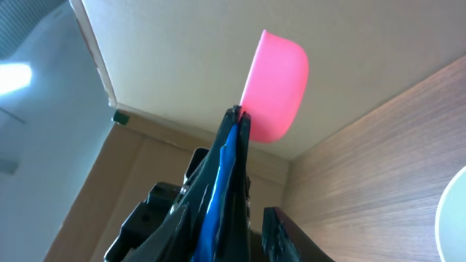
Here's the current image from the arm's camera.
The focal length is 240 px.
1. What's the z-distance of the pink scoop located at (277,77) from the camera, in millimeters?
~130 millimeters
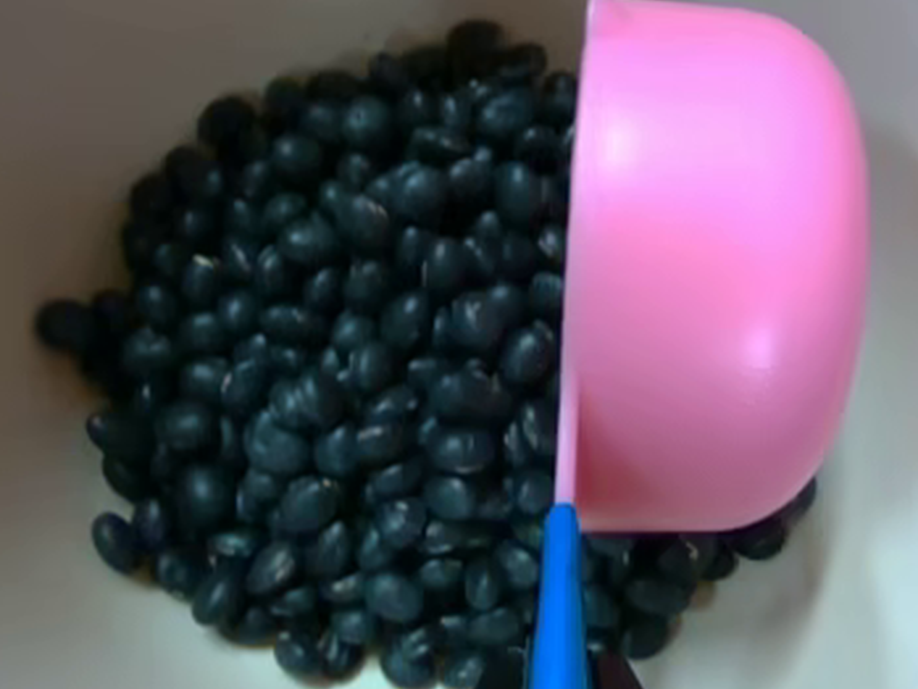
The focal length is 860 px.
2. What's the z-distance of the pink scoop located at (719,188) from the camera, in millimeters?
~101 millimeters
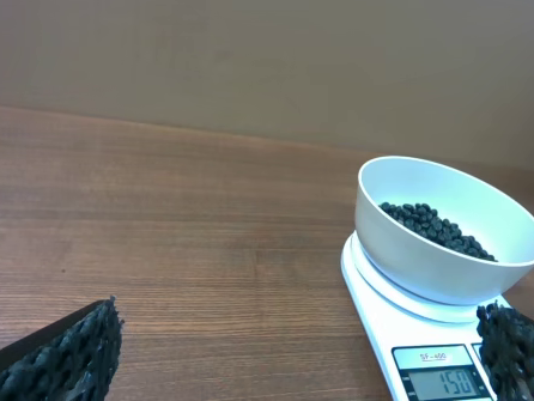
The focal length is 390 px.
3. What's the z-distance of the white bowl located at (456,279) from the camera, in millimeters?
~279 millimeters
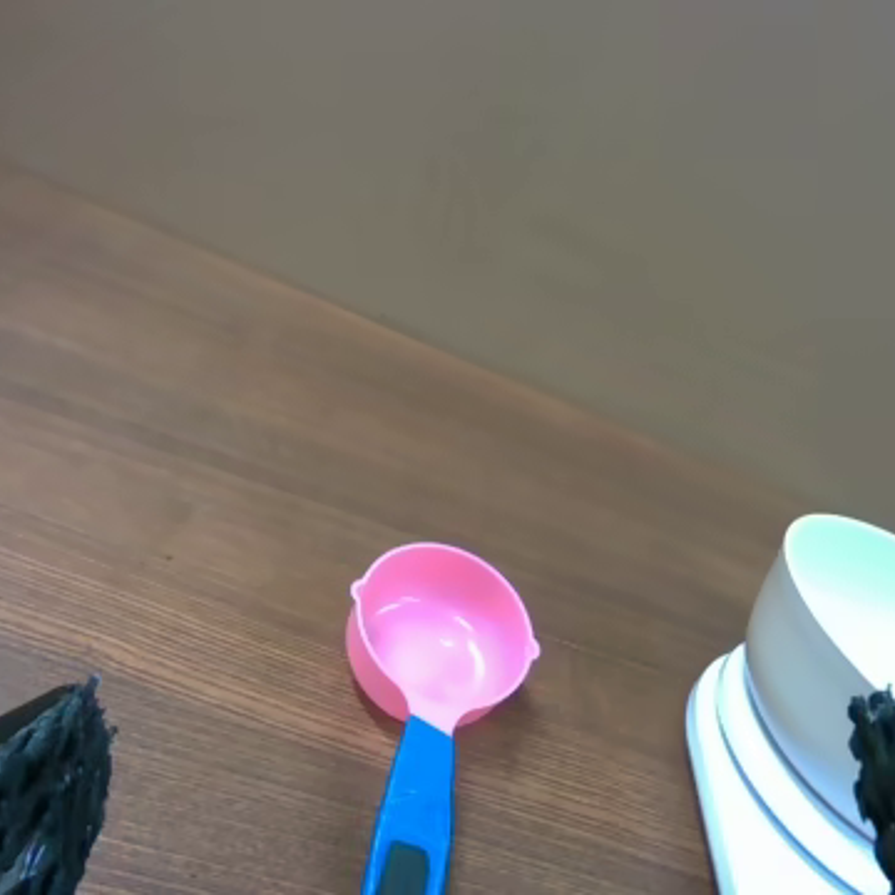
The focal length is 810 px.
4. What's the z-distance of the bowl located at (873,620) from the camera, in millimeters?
~405 millimeters
